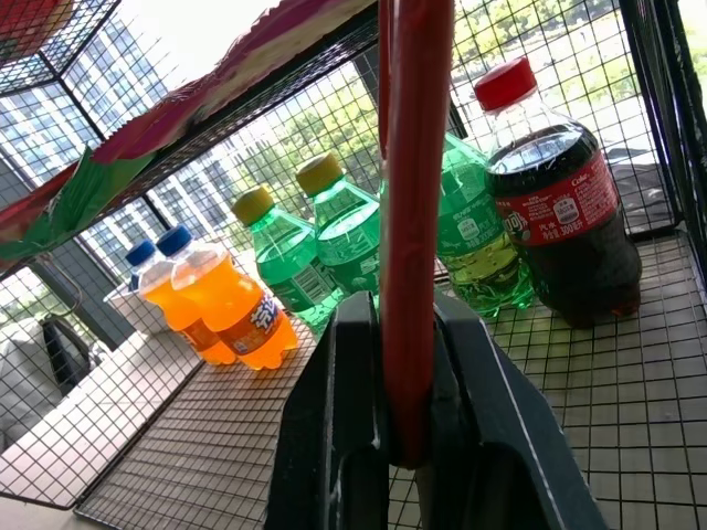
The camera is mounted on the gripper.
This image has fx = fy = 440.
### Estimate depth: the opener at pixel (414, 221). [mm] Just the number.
58

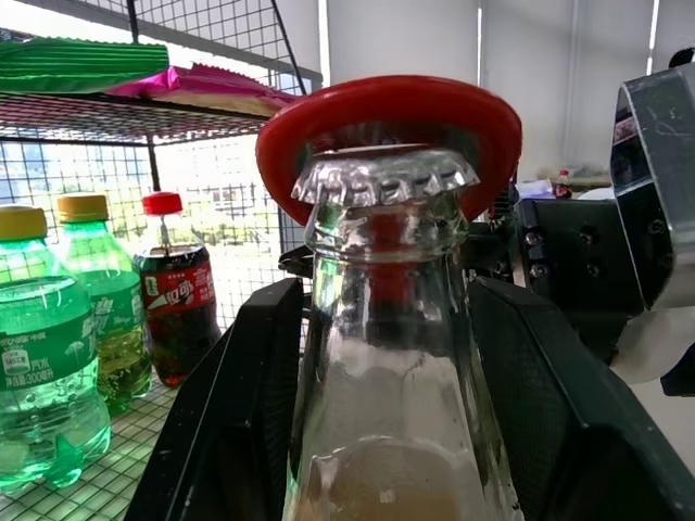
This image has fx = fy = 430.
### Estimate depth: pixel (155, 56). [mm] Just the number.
170

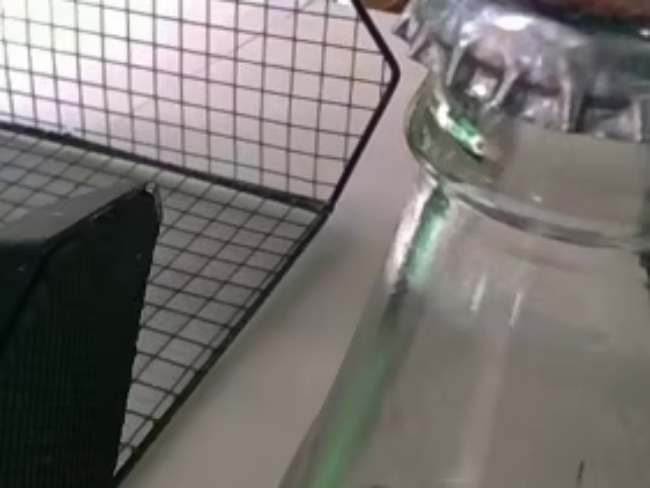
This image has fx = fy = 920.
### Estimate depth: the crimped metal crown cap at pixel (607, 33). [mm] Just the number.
74

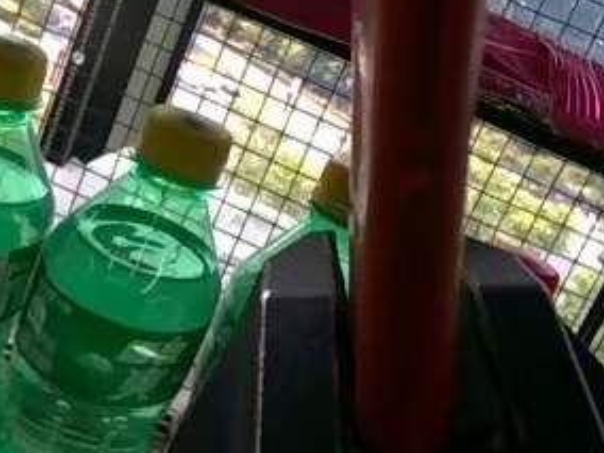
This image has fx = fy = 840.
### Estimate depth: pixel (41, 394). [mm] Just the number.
280

